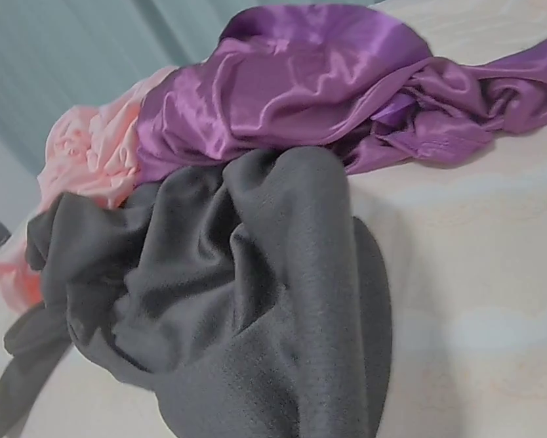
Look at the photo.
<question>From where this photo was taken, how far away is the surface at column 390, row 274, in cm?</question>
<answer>12.3 centimeters</answer>
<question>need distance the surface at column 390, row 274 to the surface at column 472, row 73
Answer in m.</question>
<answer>0.120 meters</answer>
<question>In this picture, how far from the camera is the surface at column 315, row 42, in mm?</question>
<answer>216 millimeters</answer>
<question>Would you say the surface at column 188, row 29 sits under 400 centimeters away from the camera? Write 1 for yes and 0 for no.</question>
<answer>1</answer>
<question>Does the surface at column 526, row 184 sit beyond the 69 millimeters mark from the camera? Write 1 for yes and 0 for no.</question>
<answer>1</answer>
